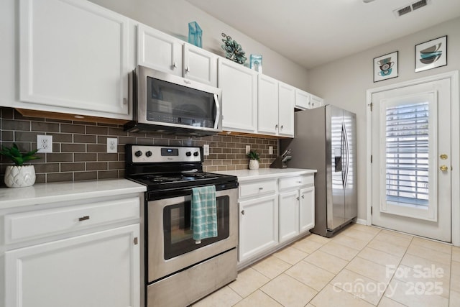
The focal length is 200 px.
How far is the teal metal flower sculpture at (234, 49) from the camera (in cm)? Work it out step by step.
Endpoints: (221, 39), (247, 59)
Real span ≈ 37.8 cm
Span in pixels = √((247 - 221)² + (59 - 39)²) = 33 px
Depth = focal length · real span / span in pixels = 200 · 37.8 / 33 = 229.1 cm
